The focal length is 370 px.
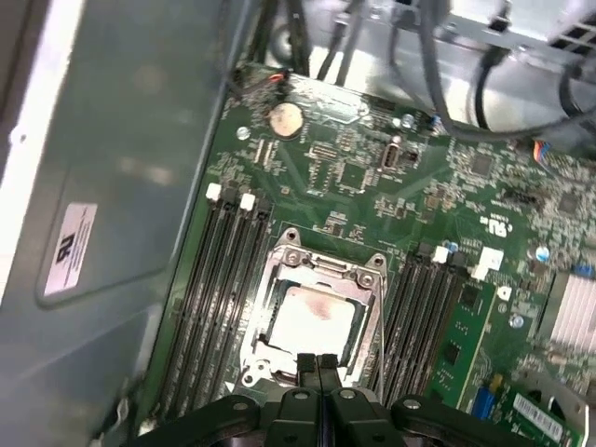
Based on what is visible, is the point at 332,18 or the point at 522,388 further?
the point at 332,18

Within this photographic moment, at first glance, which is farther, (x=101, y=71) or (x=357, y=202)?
(x=357, y=202)

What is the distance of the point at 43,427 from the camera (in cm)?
13.7

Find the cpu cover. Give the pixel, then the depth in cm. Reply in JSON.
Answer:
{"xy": [326, 264], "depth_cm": 22.2}

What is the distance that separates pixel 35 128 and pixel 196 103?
4.61 inches

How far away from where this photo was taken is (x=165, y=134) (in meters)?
0.16

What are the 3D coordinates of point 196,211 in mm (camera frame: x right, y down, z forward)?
(-62, -10, 228)

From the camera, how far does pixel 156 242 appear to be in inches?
7.57

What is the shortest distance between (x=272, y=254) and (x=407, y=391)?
0.387 ft

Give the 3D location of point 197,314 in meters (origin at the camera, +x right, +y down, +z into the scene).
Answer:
(-0.060, 0.053, 0.226)

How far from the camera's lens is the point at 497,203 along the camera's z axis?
22.5 cm

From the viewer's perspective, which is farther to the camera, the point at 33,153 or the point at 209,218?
the point at 209,218

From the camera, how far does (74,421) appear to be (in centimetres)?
16.3

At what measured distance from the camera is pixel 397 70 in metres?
0.24

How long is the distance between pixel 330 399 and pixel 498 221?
170mm

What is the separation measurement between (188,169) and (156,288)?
0.07 metres

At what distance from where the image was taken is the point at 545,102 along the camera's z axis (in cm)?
23.7

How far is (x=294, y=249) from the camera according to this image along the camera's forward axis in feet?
0.73
